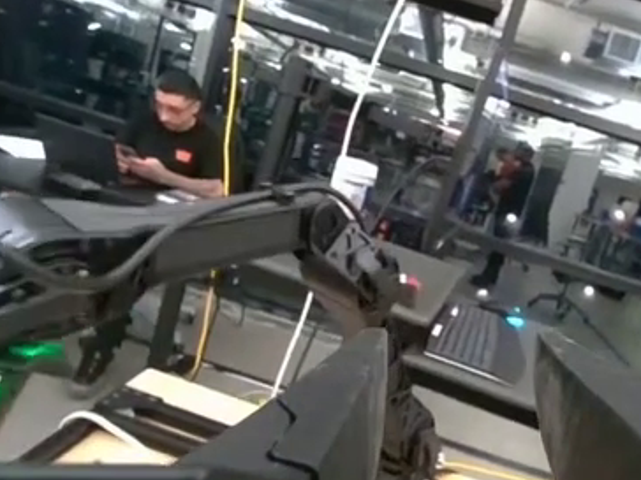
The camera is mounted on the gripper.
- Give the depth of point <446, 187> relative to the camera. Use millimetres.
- 3420 mm
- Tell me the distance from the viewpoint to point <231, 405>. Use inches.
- 34.1 in
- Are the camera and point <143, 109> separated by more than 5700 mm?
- no
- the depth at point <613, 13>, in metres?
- 3.214 m
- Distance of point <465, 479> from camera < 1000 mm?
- yes
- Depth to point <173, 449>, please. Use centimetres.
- 72.9 cm
